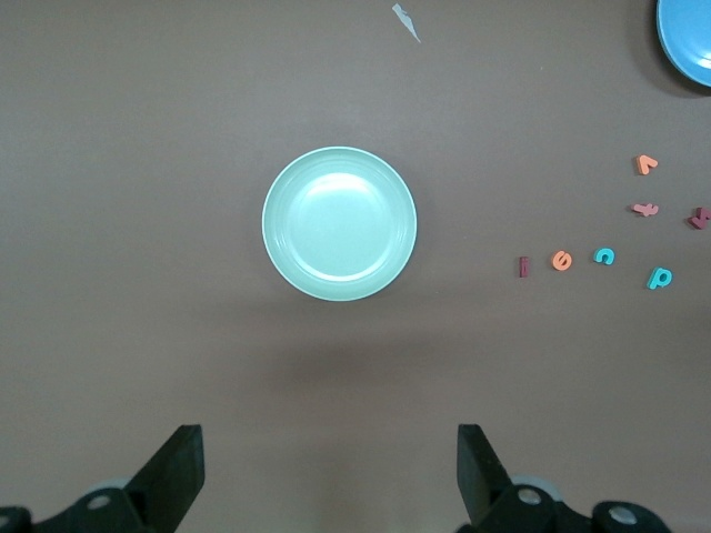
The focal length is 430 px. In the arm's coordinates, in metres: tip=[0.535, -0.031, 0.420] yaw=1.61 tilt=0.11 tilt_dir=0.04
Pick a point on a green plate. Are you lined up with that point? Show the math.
Green plate: at (339, 240)
Where the gripper would land: (350, 256)
Error right in the picture ≈ -0.015 m
Error up in the picture ≈ 0.022 m
Picture right, in the arm's axes = (cos(yaw), sin(yaw)) = (cos(1.61), sin(1.61)) = (-0.039, 0.999)
Picture up, in the arm's axes = (-sin(yaw), cos(yaw)) = (-0.999, -0.039)
Move = error right × picture right + error up × picture up = -0.015 × (-0.039, 0.999) + 0.022 × (-0.999, -0.039) = (-0.021, -0.016) m
New position = tip + move = (0.535, -0.031) + (-0.021, -0.016) = (0.514, -0.047) m
Length of the move = √((-0.021)² + (-0.016)²) = 0.026 m
Lined up (within 0.02 m)? 0.026 ≥ 0.02, so no
